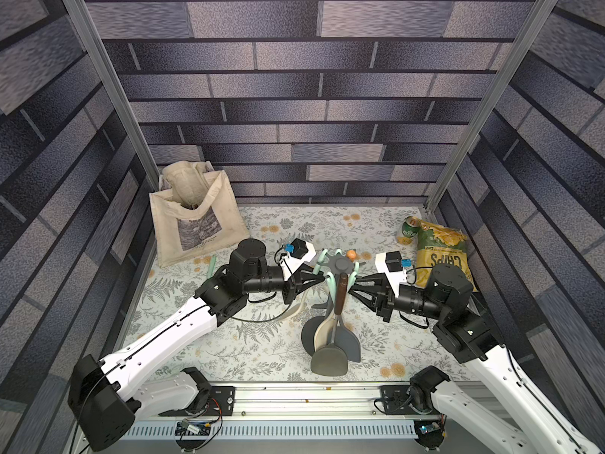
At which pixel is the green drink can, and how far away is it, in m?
(411, 224), 1.022 m
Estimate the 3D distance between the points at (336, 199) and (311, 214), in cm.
14.9
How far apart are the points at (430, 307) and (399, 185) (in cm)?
76.8
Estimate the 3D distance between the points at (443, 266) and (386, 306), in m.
0.132
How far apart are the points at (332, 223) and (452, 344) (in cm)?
72.5
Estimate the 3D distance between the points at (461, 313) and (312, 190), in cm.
79.3
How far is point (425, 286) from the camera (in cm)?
53.6
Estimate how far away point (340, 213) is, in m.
1.209
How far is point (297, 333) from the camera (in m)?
0.876
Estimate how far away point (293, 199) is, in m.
1.258
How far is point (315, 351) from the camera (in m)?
0.719
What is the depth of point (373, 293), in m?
0.571
